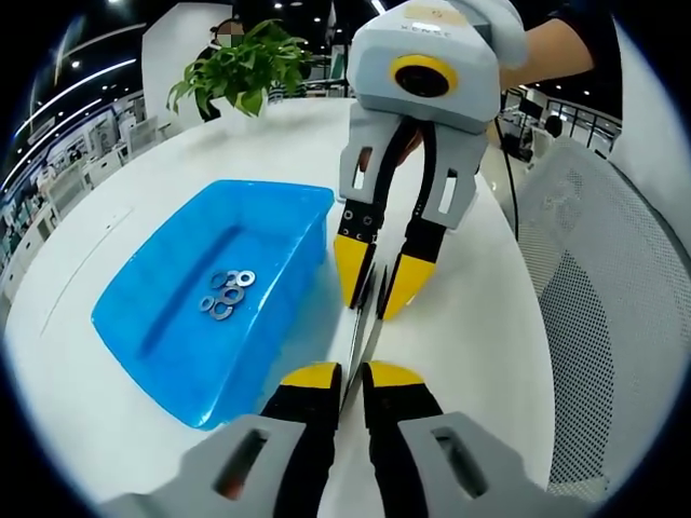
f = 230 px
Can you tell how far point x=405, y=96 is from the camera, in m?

The depth is 0.086 m.

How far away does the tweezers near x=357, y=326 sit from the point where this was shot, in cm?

It's roughly 14.2 cm from the lens.

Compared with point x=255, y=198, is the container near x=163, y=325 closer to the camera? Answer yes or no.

Yes

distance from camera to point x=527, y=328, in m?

The camera is 0.139 m from point x=527, y=328.

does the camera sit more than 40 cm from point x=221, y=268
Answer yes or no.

No

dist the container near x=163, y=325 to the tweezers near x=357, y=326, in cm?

The distance is about 14.7 cm.

